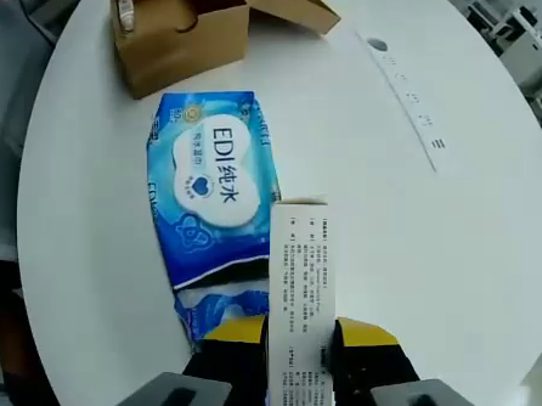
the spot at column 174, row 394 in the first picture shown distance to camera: 2.0 in
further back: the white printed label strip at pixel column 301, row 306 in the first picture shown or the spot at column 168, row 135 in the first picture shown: The spot at column 168, row 135 in the first picture shown
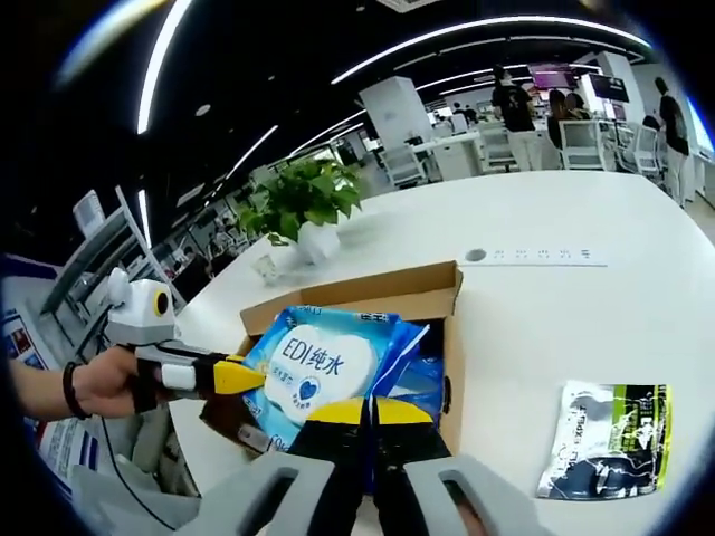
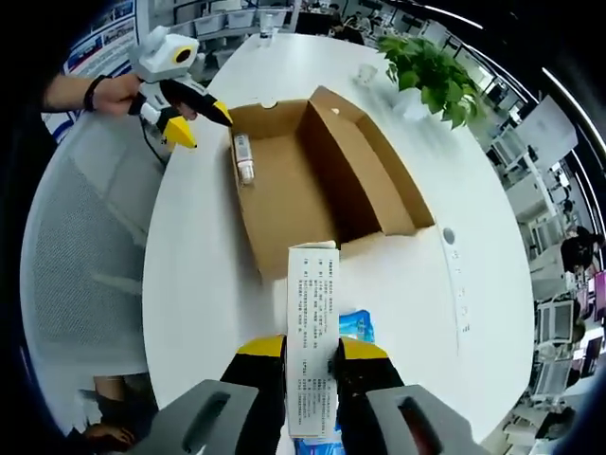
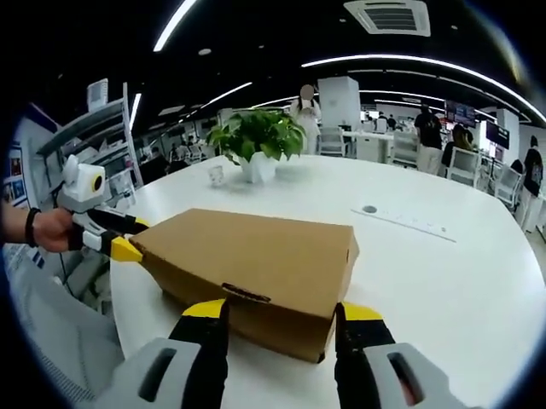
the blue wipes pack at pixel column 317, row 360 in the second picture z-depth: 6.1 in
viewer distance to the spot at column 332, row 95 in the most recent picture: 170.4 in
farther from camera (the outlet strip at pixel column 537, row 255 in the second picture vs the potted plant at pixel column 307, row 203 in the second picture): The potted plant
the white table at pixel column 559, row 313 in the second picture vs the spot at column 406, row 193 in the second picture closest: The white table at pixel column 559, row 313 in the second picture
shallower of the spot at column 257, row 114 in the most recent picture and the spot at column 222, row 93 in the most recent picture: The spot at column 257, row 114 in the most recent picture
